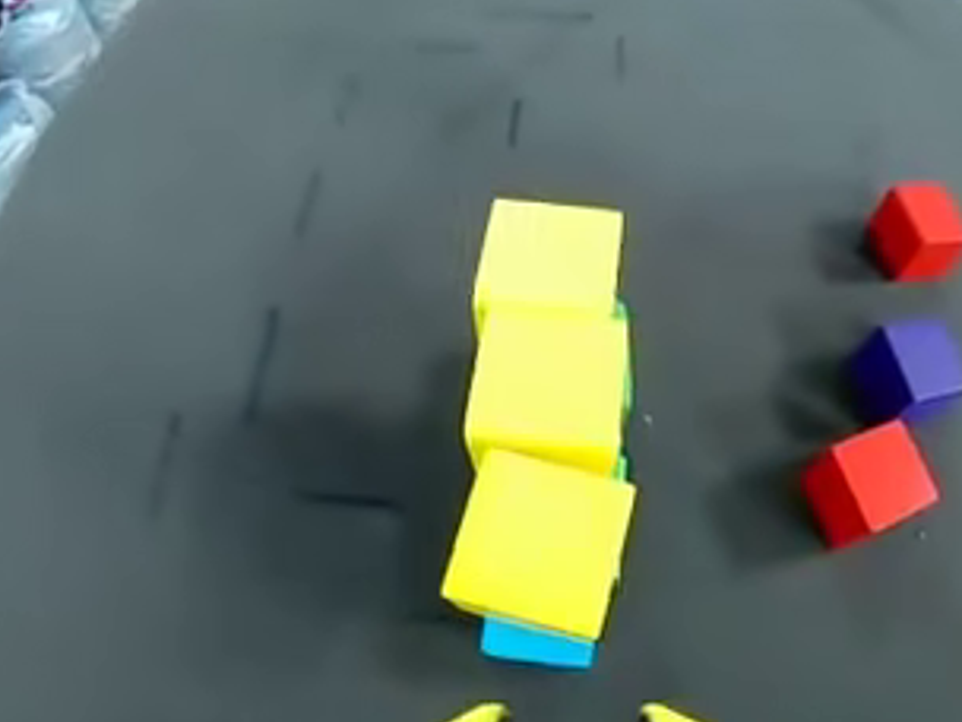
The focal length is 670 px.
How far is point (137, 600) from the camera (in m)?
0.199
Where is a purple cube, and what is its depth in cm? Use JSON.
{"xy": [909, 375], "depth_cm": 20.6}
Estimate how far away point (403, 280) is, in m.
0.243
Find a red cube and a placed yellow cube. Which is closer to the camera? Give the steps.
Red cube: at (874, 479), depth ~ 19.5 cm
Placed yellow cube: at (552, 254), depth ~ 14.5 cm
Comparison: 14.5 < 19.5
Closer to the camera: placed yellow cube
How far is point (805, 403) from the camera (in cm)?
23.5
